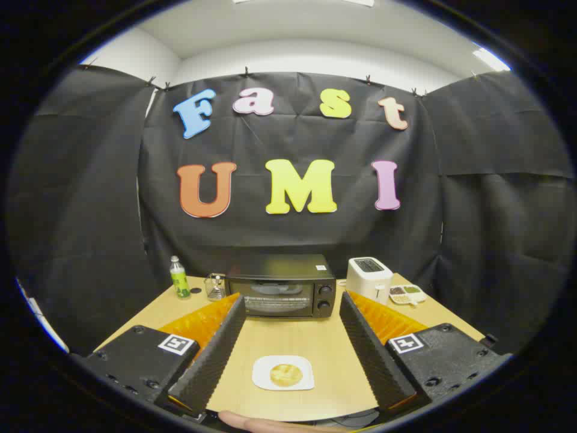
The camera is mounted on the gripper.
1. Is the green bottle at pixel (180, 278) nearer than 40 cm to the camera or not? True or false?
False.
